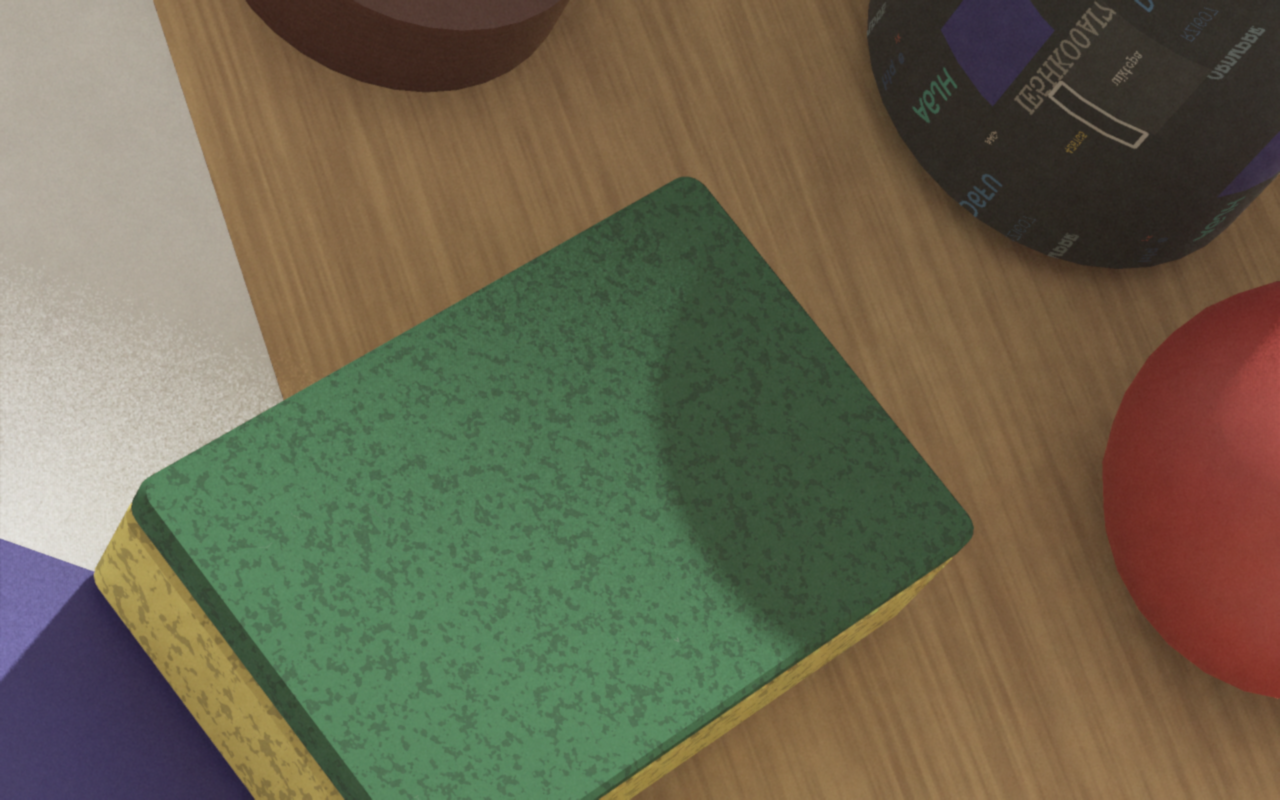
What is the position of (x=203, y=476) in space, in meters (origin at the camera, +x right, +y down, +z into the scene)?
(-0.063, 0.011, 0.529)

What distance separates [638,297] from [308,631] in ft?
0.272

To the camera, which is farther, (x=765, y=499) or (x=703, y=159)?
(x=703, y=159)

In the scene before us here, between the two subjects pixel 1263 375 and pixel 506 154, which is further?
pixel 506 154

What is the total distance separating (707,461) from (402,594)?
57mm

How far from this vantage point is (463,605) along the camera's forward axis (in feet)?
1.752

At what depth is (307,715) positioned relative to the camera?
51.7 centimetres

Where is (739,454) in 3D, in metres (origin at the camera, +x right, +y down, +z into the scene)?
(0.015, 0.008, 0.564)

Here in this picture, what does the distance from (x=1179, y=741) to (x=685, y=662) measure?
0.343 feet

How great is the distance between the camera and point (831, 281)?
2.048 ft

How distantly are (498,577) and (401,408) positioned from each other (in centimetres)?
3.0

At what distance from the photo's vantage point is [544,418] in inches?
21.82

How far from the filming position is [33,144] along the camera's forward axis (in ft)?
1.905

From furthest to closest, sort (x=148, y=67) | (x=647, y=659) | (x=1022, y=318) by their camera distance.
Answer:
(x=1022, y=318) > (x=148, y=67) > (x=647, y=659)

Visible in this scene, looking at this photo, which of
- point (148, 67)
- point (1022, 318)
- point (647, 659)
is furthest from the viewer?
point (1022, 318)

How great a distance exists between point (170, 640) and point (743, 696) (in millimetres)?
85

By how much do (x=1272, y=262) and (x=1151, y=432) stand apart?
0.091 metres

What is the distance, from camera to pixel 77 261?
574 mm

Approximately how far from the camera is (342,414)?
1.778 ft

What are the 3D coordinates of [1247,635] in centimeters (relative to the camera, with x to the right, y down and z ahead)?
(9.5, 3.7, 57.7)

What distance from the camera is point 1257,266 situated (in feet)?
2.166

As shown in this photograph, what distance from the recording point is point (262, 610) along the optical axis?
0.522 meters
